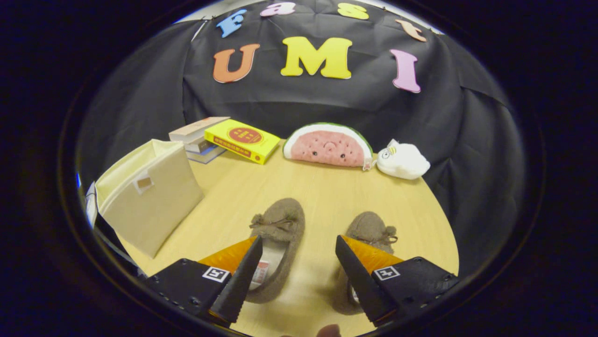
Q: Could you estimate how far the watermelon plush at (328, 146) is from the camera (cm)? Tell me briefly.
A: The camera is separated from the watermelon plush at (328, 146) by 46.4 centimetres.
Q: Could you estimate how far the white plush at (402, 161) is from the camera (cm)? Tell me briefly.
A: The camera is separated from the white plush at (402, 161) by 41.3 centimetres.
Q: Could you estimate how far the spot at pixel (282, 161) is from the camera (cm)? Tell me briefly.
A: The camera is separated from the spot at pixel (282, 161) by 51.8 centimetres.
Q: Could you estimate how far the yellow book at (243, 139) is from the camera (cm)? Tell me briefly.
A: The camera is separated from the yellow book at (243, 139) by 49.4 centimetres.
Q: Could you estimate how far the spot at pixel (241, 202) is from the camera (cm)? Tell me briefly.
A: The camera is separated from the spot at pixel (241, 202) by 31.7 centimetres.
